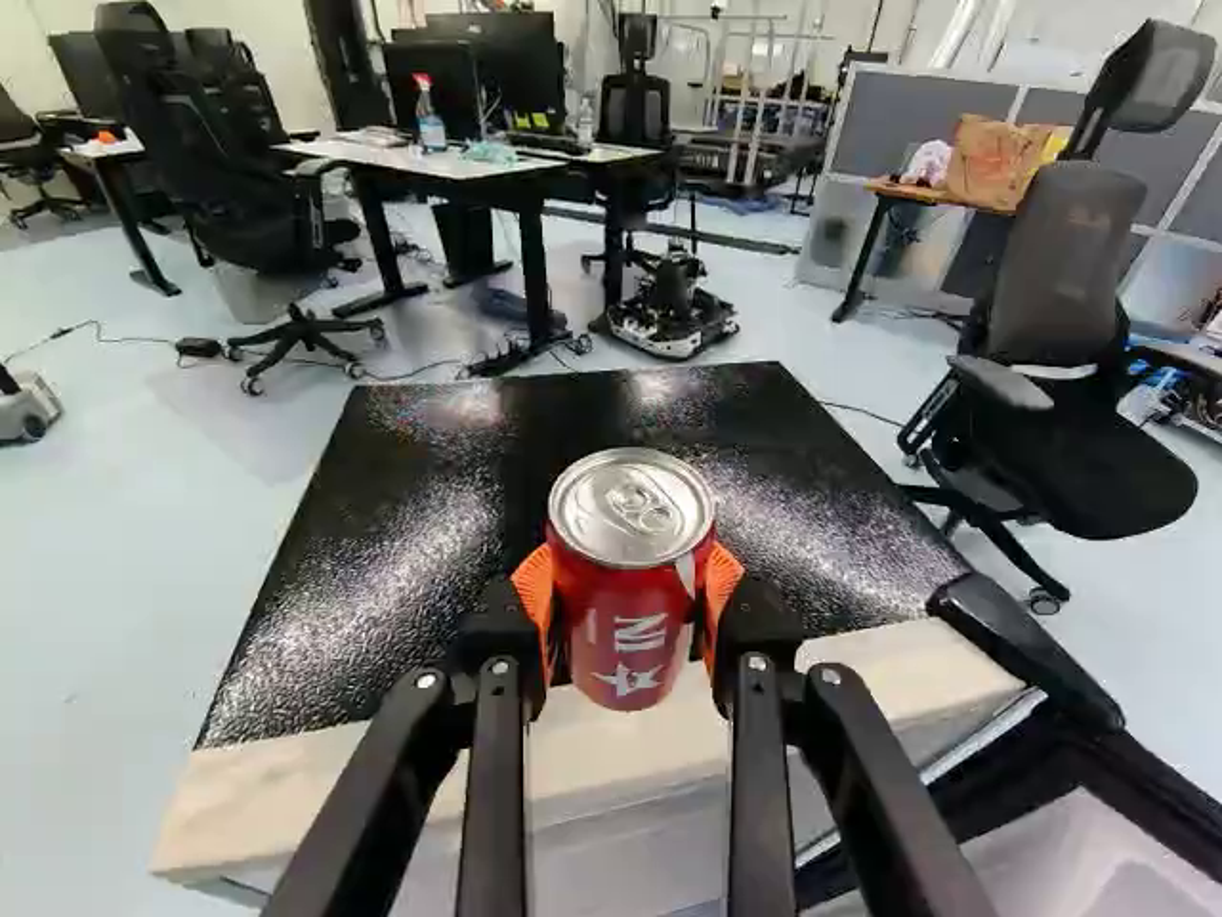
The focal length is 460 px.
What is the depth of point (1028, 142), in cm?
193.6
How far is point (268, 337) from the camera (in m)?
2.031
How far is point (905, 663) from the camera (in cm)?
25.9
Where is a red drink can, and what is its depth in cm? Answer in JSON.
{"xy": [631, 640], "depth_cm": 16.4}
